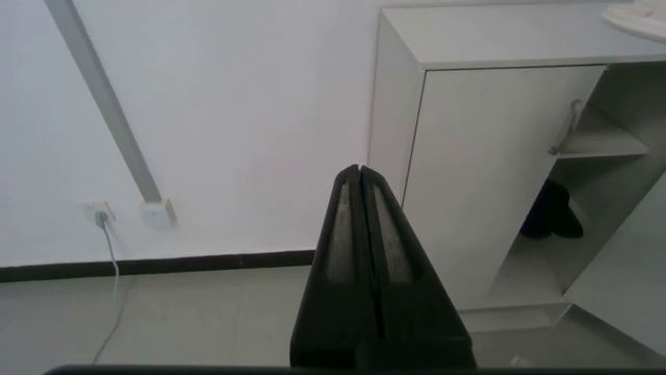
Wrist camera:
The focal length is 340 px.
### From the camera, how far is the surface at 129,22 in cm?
57.5 cm.

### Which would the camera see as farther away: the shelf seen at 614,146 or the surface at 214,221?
The surface at 214,221.

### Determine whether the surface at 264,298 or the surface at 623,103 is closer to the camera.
The surface at 623,103.

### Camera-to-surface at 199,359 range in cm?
81.4 cm.

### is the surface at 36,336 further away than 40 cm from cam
Yes.

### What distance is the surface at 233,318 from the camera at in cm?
90.7 cm.

